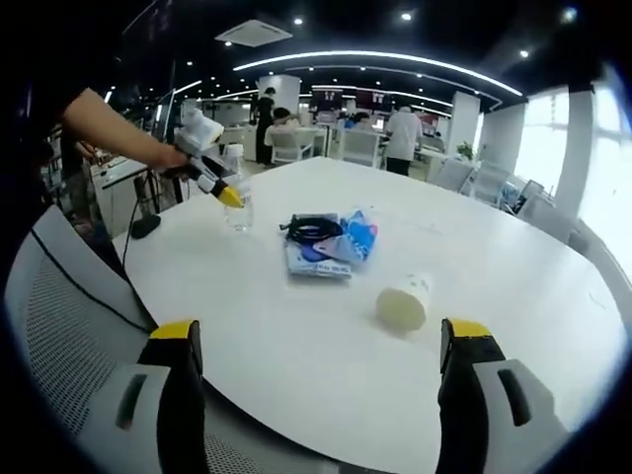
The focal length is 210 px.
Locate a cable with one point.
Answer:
(314, 230)

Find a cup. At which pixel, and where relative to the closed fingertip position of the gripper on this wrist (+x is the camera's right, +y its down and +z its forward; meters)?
[404,303], offset (0.101, 0.038, 0.122)

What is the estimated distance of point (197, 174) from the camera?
0.998 feet

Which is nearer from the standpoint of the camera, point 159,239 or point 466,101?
point 159,239

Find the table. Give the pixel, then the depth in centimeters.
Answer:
(296, 326), 26.2 centimeters

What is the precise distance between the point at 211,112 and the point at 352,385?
6.865 metres

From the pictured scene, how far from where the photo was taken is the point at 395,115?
2318 mm

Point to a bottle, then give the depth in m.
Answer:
[239, 218], 0.385 m

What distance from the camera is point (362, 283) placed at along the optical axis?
344 mm

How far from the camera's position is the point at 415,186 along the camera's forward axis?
2.989 ft

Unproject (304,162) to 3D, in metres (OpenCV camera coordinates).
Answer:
(-0.080, -0.387, 1.095)

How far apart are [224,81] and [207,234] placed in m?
6.876

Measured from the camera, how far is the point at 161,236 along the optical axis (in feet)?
1.316

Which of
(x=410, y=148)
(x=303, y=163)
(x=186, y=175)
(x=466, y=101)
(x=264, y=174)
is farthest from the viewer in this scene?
(x=466, y=101)

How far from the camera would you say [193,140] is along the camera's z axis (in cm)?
28.3

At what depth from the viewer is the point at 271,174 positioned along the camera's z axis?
85.3cm

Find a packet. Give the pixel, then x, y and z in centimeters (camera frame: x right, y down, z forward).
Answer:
(331, 247), at (2.2, 2.6, 38.4)

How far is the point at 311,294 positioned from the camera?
31.6 cm

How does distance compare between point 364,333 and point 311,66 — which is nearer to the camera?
point 364,333

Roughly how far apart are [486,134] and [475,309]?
6.340 m

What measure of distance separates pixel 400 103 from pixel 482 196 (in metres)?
1.864

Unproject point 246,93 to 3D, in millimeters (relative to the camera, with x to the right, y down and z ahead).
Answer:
(-2244, -4307, 5088)
